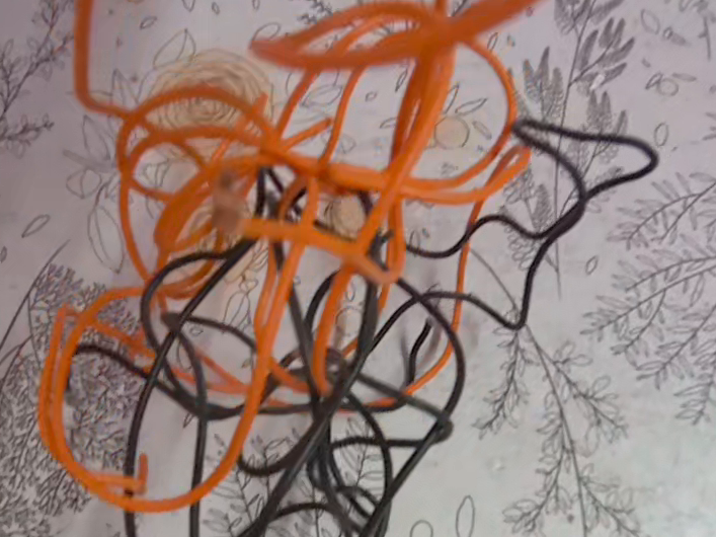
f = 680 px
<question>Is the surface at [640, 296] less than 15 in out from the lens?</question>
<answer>Yes</answer>
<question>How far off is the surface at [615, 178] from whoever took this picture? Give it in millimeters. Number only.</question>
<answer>205</answer>
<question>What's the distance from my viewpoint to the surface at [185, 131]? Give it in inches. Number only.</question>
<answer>8</answer>
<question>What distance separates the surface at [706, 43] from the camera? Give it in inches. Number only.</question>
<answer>9</answer>
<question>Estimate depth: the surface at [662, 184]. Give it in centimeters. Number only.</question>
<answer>21</answer>
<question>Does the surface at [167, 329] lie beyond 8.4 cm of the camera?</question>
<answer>Yes</answer>
